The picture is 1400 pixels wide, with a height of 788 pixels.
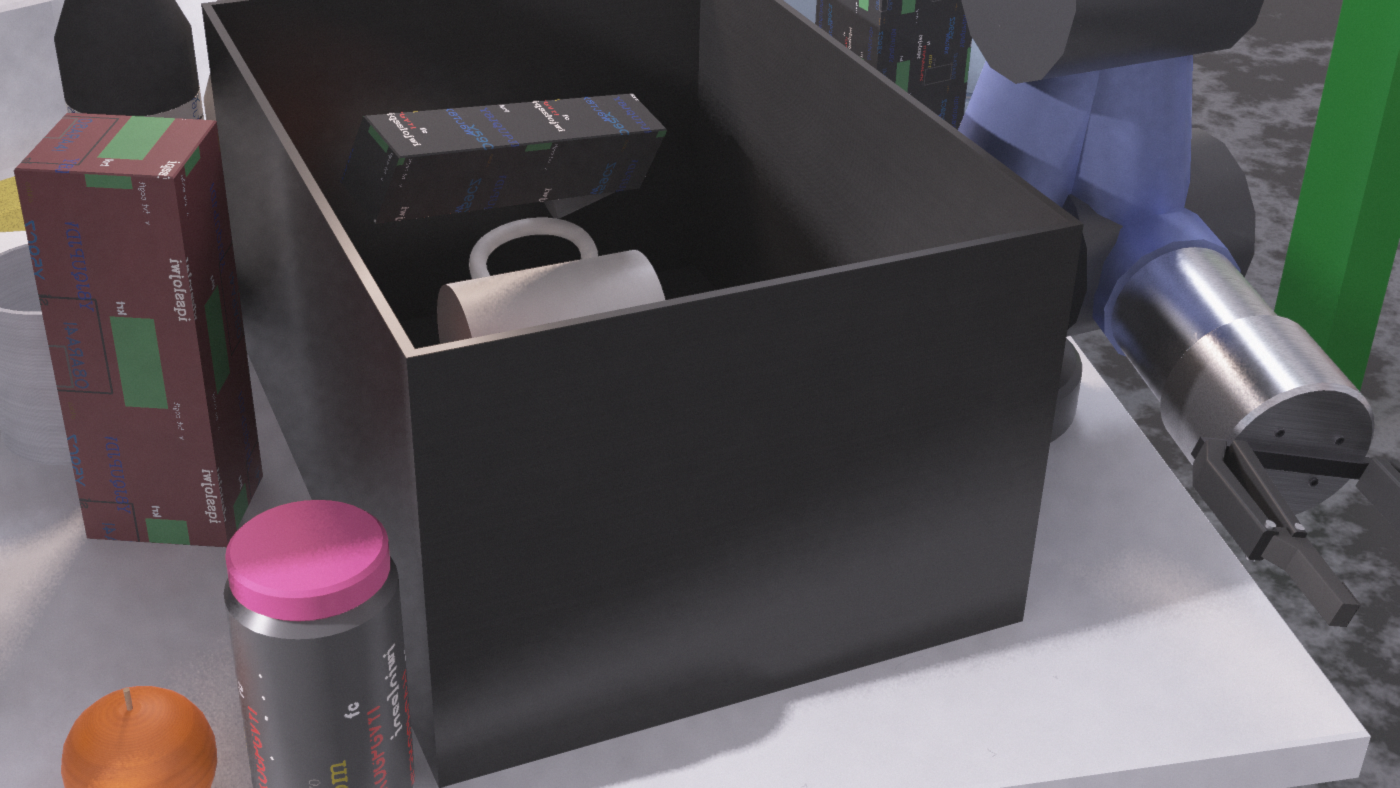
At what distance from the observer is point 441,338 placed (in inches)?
40.98

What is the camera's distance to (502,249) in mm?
1124

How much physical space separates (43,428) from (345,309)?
0.300 metres

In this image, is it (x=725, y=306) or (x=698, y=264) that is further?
(x=698, y=264)

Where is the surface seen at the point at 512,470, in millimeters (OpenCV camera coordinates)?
(-75, 30, 713)

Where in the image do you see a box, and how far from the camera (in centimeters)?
(144, 325), 85.6 centimeters

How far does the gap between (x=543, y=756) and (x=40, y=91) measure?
151.0 centimetres

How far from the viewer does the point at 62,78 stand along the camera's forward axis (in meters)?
1.019

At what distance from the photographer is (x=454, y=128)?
0.930 metres

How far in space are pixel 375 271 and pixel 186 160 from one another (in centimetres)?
27.1

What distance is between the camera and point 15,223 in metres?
1.896

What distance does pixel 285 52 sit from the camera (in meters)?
1.002

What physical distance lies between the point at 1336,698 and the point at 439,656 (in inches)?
16.63

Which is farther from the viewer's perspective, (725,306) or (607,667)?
(607,667)

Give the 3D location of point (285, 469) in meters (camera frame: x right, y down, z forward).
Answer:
(-0.228, 0.041, 0.986)

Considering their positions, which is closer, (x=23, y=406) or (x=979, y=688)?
(x=979, y=688)

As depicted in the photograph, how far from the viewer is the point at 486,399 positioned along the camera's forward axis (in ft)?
2.266

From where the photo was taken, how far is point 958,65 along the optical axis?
115.4 centimetres
